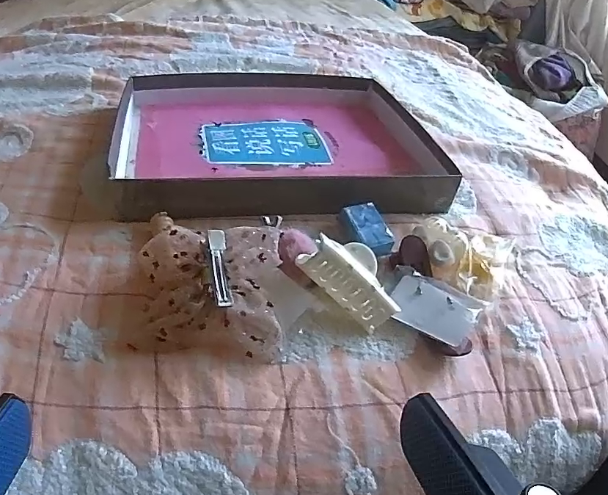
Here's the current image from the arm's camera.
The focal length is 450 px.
Operator: What's the camera depth reading for the surface at (462,4) in cm?
Robot: Approx. 162.1 cm.
Operator: Measure the surface at (462,4) to the surface at (424,259), straight line. (Unit: cm)
Robot: Approx. 174.1 cm.
Operator: Estimate the camera's range to the surface at (89,240). (Unit: cm)
Robot: Approx. 31.0 cm.
